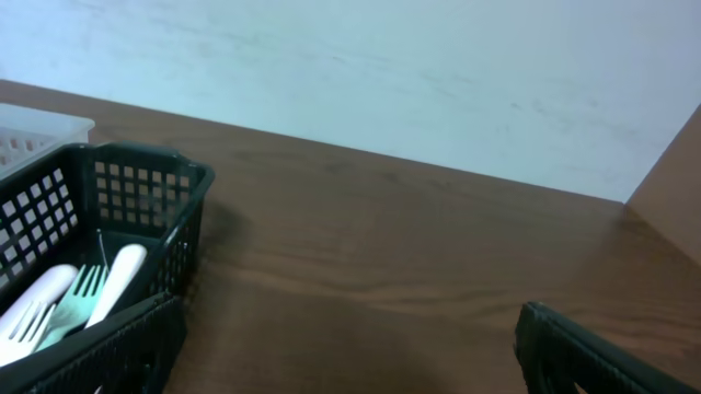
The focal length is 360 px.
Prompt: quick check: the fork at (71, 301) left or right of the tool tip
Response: left

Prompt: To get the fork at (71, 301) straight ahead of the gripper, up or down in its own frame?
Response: down

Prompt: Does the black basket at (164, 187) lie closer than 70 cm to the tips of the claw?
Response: yes

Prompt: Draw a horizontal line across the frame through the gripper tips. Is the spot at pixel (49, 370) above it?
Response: no

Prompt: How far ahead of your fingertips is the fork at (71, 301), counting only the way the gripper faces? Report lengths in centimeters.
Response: 13.2

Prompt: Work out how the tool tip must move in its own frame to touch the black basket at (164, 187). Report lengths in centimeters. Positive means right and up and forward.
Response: [-16.6, -5.5, 22.1]

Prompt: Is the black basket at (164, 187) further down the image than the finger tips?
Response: no

